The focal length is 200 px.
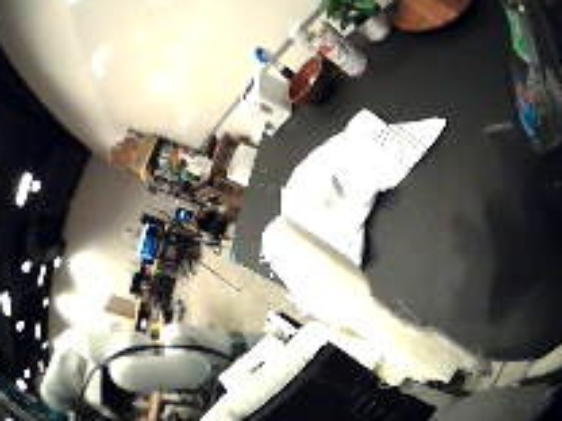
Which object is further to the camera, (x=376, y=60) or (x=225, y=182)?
(x=225, y=182)

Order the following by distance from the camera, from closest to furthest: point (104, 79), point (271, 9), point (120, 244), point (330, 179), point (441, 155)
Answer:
1. point (441, 155)
2. point (330, 179)
3. point (271, 9)
4. point (104, 79)
5. point (120, 244)

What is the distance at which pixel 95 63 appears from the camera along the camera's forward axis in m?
0.939

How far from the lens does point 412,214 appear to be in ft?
1.044

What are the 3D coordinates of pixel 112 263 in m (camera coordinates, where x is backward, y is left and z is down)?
(-4.782, 4.713, 1.781)

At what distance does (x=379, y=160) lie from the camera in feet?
1.206

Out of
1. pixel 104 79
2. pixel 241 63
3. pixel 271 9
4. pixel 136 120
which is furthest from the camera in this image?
pixel 136 120

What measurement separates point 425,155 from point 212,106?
1.441 metres

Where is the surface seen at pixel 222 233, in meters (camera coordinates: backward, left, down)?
(-3.375, 0.950, 0.403)

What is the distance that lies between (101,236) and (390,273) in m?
6.951

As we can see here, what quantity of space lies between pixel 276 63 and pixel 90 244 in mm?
6900

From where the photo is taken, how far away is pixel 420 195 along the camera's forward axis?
31.2 centimetres

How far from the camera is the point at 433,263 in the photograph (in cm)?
26.9

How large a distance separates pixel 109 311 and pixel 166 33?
623.4cm

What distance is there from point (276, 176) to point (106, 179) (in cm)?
682.0

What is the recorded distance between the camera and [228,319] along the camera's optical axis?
7.805 ft

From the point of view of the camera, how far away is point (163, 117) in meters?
1.647

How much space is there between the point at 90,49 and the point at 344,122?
182.8 centimetres

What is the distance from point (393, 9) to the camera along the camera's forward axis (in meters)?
0.368

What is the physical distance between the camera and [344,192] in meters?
0.380

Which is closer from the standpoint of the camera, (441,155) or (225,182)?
(441,155)

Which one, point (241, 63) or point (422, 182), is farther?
point (241, 63)

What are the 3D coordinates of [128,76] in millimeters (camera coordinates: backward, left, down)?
(-1093, 1183, -977)
